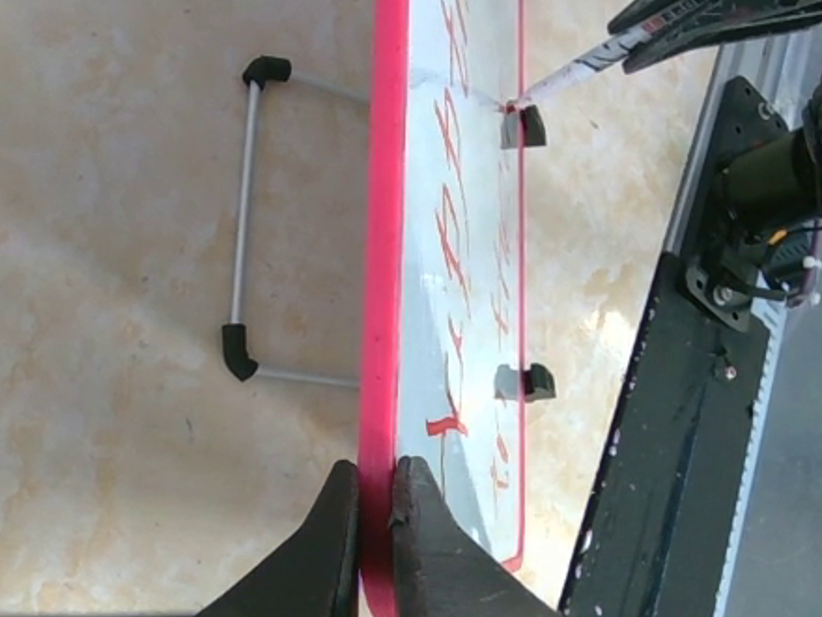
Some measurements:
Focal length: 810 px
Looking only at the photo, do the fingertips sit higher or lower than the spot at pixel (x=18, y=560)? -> Higher
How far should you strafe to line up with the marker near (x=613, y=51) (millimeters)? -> Right 98mm
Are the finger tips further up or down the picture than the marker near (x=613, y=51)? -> Down
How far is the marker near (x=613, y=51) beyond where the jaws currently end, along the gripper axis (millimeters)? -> 241mm
